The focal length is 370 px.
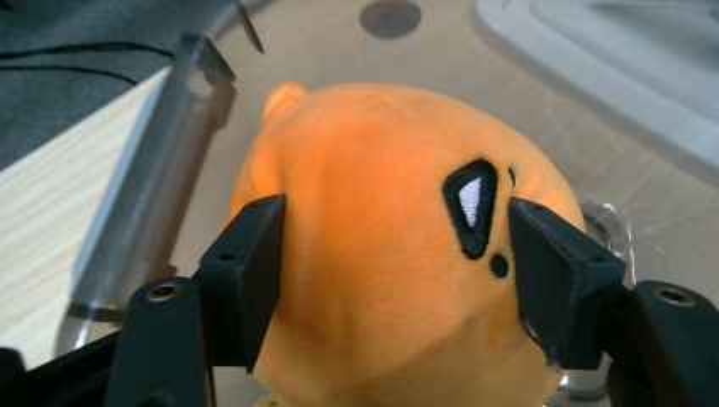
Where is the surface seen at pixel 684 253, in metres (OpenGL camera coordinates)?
(0.190, -0.030, -0.212)

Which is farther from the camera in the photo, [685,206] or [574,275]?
[685,206]

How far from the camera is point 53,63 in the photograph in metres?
1.180

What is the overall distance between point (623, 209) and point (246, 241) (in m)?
0.238

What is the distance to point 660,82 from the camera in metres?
0.254

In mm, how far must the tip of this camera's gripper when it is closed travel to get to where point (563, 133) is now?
192

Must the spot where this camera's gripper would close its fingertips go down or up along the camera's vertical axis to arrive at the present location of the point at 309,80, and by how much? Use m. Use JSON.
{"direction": "up", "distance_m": 0.100}

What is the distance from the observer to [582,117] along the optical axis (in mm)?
248

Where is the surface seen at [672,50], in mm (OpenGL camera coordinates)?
(227, 110, -263)

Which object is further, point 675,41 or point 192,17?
point 192,17

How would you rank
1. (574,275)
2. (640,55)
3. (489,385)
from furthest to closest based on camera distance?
1. (640,55)
2. (489,385)
3. (574,275)

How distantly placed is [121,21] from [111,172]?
127.8 cm

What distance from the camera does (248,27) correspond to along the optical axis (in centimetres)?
30.5

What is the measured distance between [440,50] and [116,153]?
0.257 metres

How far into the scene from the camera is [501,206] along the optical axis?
0.317 feet

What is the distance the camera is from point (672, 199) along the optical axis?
0.733ft

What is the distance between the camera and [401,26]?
0.969 ft

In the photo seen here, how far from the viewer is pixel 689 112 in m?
0.243

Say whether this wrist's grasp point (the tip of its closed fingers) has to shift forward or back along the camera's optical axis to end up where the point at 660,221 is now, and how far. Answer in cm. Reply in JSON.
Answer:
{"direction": "forward", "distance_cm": 10.7}

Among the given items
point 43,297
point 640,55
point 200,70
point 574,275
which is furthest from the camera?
point 640,55

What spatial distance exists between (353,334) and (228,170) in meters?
0.198

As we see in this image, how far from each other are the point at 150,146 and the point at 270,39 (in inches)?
8.18

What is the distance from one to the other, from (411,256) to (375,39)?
0.799 ft

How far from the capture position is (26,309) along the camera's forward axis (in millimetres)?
235

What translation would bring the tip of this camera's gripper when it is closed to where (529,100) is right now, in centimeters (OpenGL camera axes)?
(11.0, 7.8, -14.4)

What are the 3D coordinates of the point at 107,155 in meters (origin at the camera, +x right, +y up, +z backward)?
(-0.187, 0.036, -0.273)

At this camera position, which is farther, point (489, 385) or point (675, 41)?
point (675, 41)
